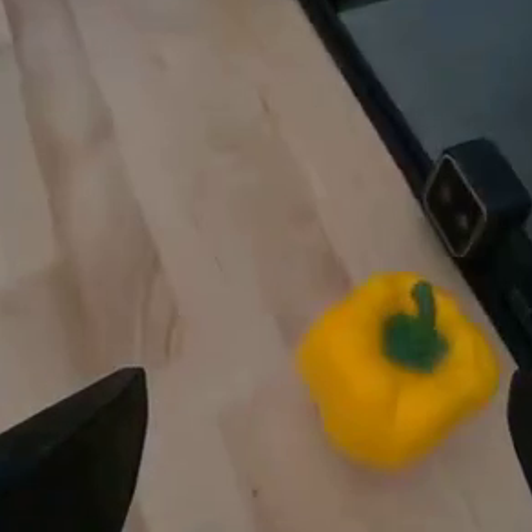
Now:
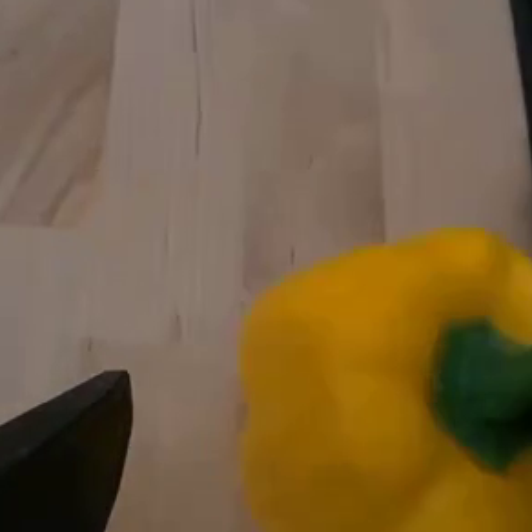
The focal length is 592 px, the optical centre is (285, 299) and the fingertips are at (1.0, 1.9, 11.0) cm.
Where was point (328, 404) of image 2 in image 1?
[347, 381]
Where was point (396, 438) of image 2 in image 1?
[378, 383]
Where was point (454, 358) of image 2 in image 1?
[393, 335]
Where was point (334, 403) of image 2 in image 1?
[348, 379]
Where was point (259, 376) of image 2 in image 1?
[315, 380]
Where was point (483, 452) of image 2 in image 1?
[420, 369]
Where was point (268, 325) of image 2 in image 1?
[309, 354]
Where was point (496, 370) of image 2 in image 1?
[410, 331]
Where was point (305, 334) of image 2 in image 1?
[327, 357]
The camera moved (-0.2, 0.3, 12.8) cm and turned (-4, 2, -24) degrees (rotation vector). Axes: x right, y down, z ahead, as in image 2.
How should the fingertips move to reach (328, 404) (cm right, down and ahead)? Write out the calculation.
In image 1: (347, 381)
Lens distortion: small
Corrected for the turn = (347, 381) rotated by (4, -2, 24) degrees = (297, 354)
Disparity in y = 354 - 404 = -50 px
Pixels from centre = 354 - 299 = 55 px
Depth = (focal length · move down - pixels from centre · move ahead) / disparity = (592 · 0.3 - 55 · 12.8) / (-50) = (177.6 - 704) / (-50) = -526.4 / (-50) = 10.5 cm
Right of the camera = (x - centre x) · depth / focal length = (328 - 285) · 10.5 / 592 = 0.8 cm
Down from the camera = (y - centre y) · depth / focal length = (404 - 299) · 10.5 / 592 = 1.9 cm
From the fingertips = (right, down, depth) - fingertips = (0.8, 1.9, 10.5) - (1.0, 1.9, 11.0) = (-0.2, 0.0, -0.5) cm
If I closed now, would that point be between the fingertips? yes
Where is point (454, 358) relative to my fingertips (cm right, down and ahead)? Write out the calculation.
In image 1: (393, 335)
Lens distortion: small
Corrected for the turn = (393, 335) rotated by (4, -2, 24) degrees = (357, 331)
Disparity in x = 357 - 454 = -97 px
Pixels from centre = 357 - 285 = 72 px
Depth = (focal length · move right - pixels from centre · move ahead) / disparity = (592 · (-0.2) - 72 · 12.8) / (-97) = (-118.4 - 921.6) / (-97) = -1040 / (-97) = 10.7 cm
Right of the camera = (x - centre x) · depth / focal length = (454 - 285) · 10.7 / 592 = 3.1 cm
Down from the camera = (y - centre y) · depth / focal length = (358 - 299) · 10.7 / 592 = 1.1 cm
From the fingertips = (right, down, depth) - fingertips = (3.1, 1.1, 10.7) - (1.0, 1.9, 11.0) = (2.1, -0.8, -0.3) cm
If I closed now, would that point be between the fingertips? maybe
